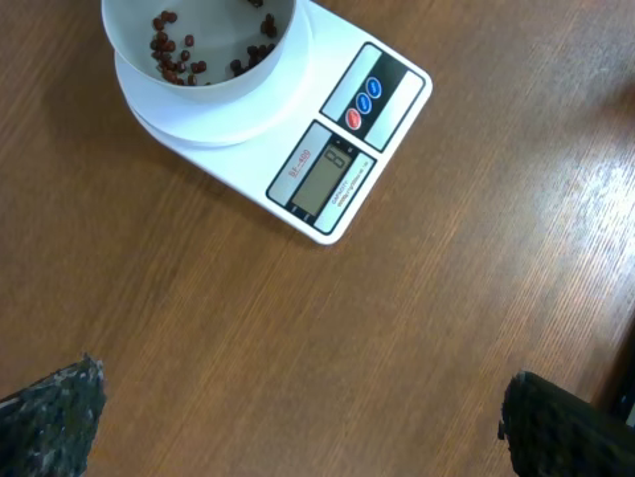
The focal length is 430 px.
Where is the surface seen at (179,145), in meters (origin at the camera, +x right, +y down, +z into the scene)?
(-0.100, -0.068, 0.309)

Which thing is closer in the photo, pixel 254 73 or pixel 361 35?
pixel 254 73

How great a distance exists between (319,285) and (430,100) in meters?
0.17

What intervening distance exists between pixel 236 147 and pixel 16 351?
0.22 meters

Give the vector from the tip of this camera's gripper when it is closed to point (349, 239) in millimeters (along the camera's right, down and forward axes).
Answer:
(27, -33, 230)

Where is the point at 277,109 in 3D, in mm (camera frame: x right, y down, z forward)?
(-29, -91, 304)

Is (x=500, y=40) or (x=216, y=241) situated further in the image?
(x=500, y=40)

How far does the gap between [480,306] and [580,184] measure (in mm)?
123

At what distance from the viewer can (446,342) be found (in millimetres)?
314

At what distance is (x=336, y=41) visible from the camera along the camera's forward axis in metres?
0.32

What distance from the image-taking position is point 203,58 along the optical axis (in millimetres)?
299

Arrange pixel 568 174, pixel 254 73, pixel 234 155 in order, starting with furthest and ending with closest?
pixel 568 174
pixel 234 155
pixel 254 73

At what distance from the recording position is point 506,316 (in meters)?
0.32

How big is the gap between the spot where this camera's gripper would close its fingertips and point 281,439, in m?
0.24

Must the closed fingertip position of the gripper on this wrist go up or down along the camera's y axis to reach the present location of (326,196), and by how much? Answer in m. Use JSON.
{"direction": "up", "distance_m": 0.064}

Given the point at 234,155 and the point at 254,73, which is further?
the point at 234,155

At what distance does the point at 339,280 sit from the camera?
1.052ft

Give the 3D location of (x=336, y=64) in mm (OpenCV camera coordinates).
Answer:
(14, -130, 320)

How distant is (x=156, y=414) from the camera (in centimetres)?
30.8

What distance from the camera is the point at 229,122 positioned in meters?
0.30

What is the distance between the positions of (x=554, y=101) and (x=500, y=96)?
0.04 m

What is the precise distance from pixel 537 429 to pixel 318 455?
0.25m

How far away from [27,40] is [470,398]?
451 mm

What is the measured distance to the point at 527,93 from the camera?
0.34 metres

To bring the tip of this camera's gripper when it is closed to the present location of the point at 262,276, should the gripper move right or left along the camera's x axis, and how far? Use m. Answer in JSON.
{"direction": "left", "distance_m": 0.038}

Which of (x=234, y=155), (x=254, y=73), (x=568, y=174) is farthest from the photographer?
(x=568, y=174)

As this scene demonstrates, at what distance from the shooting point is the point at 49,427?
0.07 meters
